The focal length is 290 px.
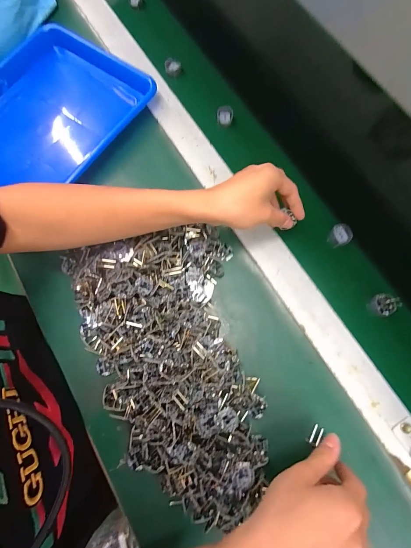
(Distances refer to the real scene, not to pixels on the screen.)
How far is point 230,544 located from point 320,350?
0.727 feet

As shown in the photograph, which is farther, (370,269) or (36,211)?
(370,269)

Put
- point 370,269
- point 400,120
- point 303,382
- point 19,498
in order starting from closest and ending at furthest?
point 19,498
point 303,382
point 370,269
point 400,120

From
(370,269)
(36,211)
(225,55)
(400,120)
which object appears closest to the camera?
(36,211)

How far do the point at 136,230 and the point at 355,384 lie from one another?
1.081ft

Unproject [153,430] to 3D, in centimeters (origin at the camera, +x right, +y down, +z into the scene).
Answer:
(-5.9, 17.6, 32.3)

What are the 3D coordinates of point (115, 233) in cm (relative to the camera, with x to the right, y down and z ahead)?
(-10.6, -4.7, 33.7)

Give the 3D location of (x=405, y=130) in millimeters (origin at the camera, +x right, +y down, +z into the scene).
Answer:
(585, -419, 839)

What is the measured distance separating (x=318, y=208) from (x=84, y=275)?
1.150 feet

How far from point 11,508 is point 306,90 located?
1047 millimetres

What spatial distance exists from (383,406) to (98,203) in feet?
1.363

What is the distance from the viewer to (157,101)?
0.475 meters

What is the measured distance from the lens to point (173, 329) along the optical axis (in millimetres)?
354

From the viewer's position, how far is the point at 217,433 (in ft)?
1.047

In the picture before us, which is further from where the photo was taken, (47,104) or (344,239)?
(47,104)

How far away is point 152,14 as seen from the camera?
0.571m

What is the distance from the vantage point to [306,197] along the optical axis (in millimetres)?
444

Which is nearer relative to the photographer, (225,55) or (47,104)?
(47,104)

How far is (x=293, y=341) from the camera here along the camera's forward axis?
37.1 centimetres

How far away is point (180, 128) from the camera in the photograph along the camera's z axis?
1.518ft

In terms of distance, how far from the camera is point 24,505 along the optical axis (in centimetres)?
22.5

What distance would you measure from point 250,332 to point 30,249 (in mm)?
291

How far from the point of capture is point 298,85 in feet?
2.763
